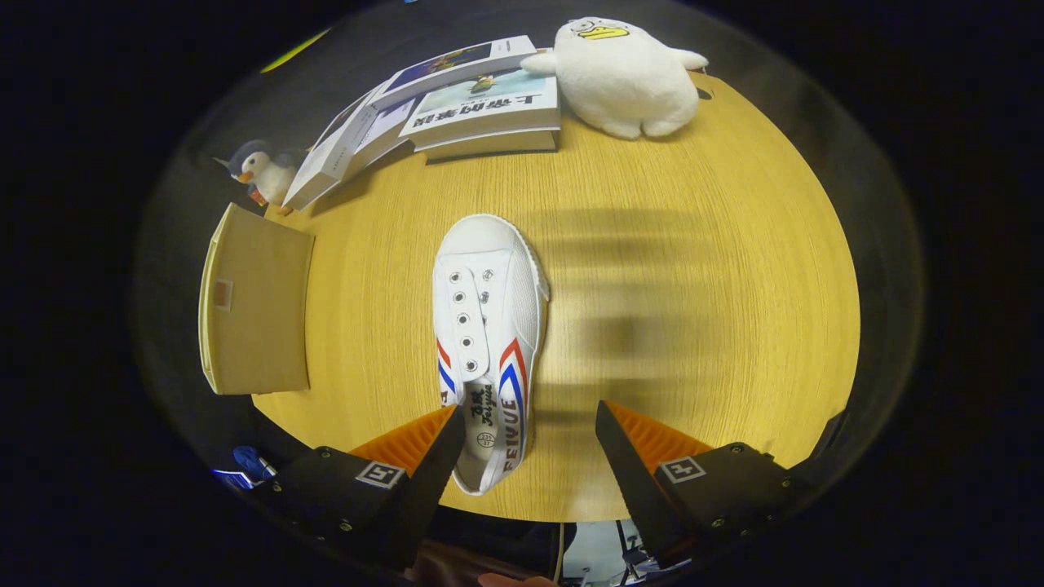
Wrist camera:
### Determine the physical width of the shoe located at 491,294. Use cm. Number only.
7.2

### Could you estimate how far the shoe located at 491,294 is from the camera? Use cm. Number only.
18.3

